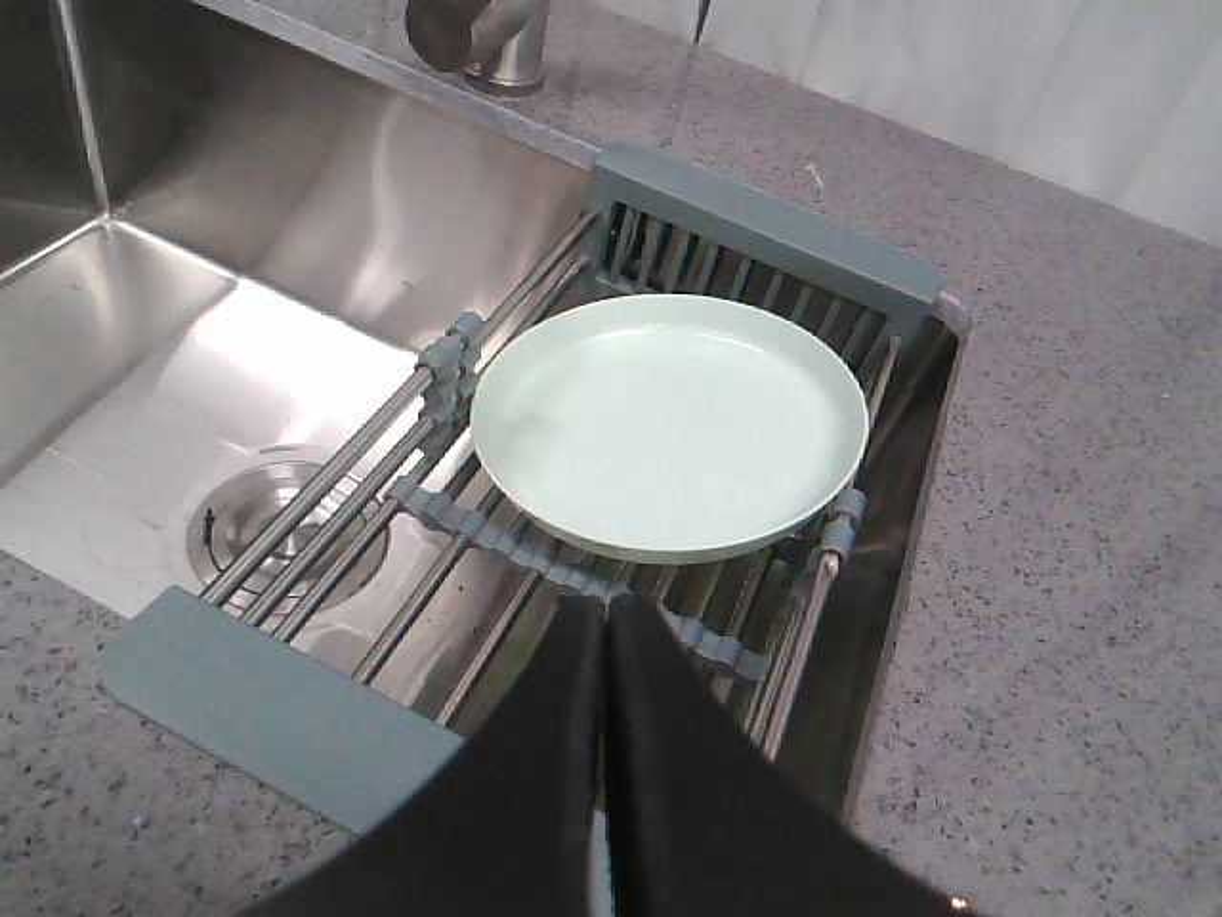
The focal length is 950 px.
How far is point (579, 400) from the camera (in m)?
0.47
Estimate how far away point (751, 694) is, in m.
0.39
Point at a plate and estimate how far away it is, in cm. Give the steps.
Pixel: (659, 428)
Edges: (472, 428), (867, 428)
Apparent size = 867 - 472 = 395 px
Physical size: about 17.6 cm
Depth = focal length * physical size / apparent size = 950 * 17.6 / 395 = 42.3 cm
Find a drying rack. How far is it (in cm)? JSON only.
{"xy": [663, 228], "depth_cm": 51.3}
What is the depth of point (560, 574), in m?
0.41
